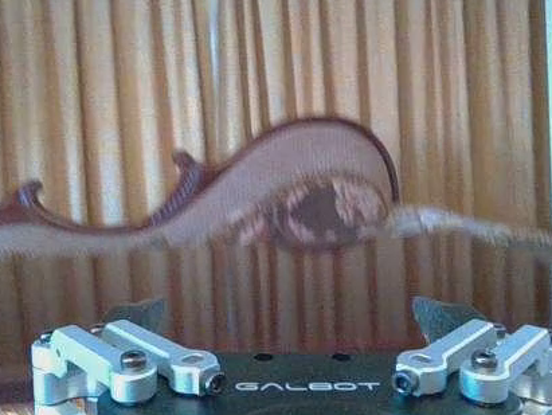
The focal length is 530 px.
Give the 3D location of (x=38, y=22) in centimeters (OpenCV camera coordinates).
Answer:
(-108.7, -85.0, 233.6)

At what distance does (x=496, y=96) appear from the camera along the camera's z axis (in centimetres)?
259.9

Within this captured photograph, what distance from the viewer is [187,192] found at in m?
1.97

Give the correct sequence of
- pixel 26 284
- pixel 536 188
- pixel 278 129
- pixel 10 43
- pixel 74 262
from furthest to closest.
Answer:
pixel 536 188, pixel 10 43, pixel 278 129, pixel 74 262, pixel 26 284

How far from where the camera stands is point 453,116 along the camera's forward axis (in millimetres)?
2591

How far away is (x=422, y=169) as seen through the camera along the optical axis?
2609mm

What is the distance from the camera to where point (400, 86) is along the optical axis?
2.55m

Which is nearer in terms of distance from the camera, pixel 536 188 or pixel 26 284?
pixel 26 284

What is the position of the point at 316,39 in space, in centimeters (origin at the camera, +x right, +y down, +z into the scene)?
(19.4, -80.8, 249.4)

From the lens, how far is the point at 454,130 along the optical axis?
8.525ft

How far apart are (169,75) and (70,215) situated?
0.80 metres

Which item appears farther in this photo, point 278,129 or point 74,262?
point 278,129

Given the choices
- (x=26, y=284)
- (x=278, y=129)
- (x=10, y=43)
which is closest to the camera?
(x=26, y=284)

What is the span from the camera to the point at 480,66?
2579 mm

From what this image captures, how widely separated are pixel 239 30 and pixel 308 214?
44.95 inches

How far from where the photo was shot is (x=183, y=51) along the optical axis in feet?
7.88

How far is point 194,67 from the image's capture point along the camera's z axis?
2408 millimetres

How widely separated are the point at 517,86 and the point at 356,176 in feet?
4.42

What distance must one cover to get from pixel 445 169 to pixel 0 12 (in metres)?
2.23

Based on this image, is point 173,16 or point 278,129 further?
point 173,16

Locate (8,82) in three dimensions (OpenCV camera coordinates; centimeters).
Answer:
(-122.4, -57.4, 234.8)

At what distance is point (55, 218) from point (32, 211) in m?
0.08

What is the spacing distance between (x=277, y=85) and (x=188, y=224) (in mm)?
922
